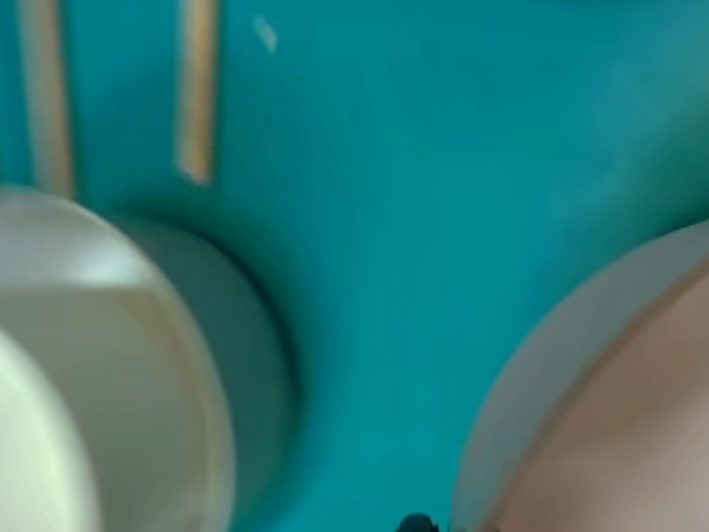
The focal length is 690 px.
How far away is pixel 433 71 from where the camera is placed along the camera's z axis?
0.174 metres

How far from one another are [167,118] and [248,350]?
0.074m

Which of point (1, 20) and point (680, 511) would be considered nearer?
point (680, 511)

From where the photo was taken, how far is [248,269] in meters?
0.208

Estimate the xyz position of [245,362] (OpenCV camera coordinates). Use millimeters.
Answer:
(-29, 26, 191)

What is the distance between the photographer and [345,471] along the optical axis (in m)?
0.202

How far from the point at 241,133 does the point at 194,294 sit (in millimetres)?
50

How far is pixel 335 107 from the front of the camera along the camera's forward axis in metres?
0.188

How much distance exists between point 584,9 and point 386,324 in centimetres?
9.3

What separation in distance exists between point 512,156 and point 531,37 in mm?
28

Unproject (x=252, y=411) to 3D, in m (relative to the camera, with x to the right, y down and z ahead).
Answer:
(-0.027, 0.040, 0.192)

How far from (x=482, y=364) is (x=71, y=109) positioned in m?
0.151

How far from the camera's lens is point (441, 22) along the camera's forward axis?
6.75 inches

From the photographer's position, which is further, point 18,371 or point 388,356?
point 388,356

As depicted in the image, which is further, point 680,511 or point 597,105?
point 597,105

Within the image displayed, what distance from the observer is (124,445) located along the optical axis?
0.496 feet

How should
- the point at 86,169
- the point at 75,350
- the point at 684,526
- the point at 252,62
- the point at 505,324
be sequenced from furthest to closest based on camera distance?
the point at 86,169, the point at 252,62, the point at 505,324, the point at 75,350, the point at 684,526

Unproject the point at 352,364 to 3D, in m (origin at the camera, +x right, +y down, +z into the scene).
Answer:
(0.000, 0.028, 0.196)

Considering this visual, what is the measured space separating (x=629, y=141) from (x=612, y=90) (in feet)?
0.041

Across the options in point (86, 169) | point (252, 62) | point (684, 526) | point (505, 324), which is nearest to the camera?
point (684, 526)

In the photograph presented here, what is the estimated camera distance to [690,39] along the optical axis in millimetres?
146

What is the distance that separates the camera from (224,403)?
0.173 m

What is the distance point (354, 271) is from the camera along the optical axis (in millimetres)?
192
